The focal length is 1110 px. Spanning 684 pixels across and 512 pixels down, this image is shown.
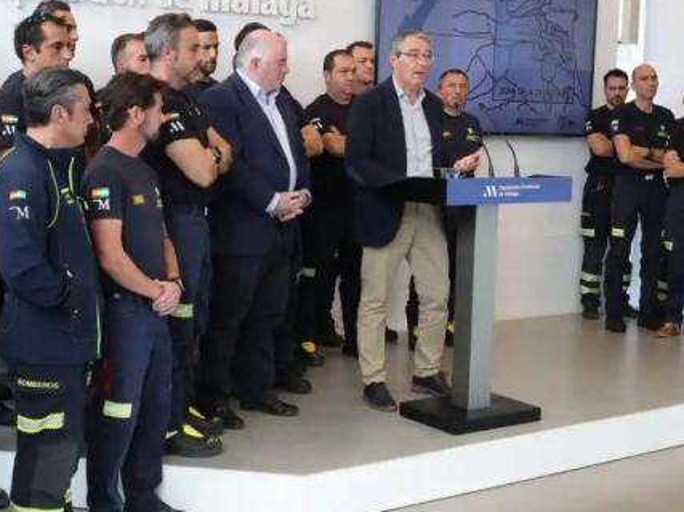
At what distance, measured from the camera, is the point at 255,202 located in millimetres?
4642

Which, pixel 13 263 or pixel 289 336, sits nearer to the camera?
pixel 13 263

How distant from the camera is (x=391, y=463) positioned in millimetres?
4349

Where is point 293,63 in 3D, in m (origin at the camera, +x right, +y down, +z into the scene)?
(-0.28, -1.11, 6.51)

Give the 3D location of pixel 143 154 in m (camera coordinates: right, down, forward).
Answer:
(-0.79, -0.40, 4.38)

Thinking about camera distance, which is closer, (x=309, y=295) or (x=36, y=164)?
(x=36, y=164)

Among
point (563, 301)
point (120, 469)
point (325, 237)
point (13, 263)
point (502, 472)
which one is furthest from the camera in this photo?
point (563, 301)

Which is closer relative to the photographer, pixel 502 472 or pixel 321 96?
pixel 502 472

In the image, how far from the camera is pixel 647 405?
537 centimetres

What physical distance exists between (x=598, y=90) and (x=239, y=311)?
4218 mm

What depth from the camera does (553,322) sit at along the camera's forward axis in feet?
25.2

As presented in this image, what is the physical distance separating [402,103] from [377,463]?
173cm

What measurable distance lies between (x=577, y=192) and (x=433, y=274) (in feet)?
10.3

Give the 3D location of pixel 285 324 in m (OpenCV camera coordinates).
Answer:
(-0.28, 0.34, 5.46)

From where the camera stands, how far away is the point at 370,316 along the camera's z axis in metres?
5.15

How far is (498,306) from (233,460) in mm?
3758

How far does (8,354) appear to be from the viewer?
10.9 feet

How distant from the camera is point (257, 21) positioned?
6.29m

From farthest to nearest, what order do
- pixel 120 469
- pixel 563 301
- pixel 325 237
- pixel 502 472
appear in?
1. pixel 563 301
2. pixel 325 237
3. pixel 502 472
4. pixel 120 469

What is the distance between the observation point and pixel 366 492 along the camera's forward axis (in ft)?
14.1

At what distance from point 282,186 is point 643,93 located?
138 inches

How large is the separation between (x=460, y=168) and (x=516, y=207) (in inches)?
112

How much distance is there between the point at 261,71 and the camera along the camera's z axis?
15.2 ft
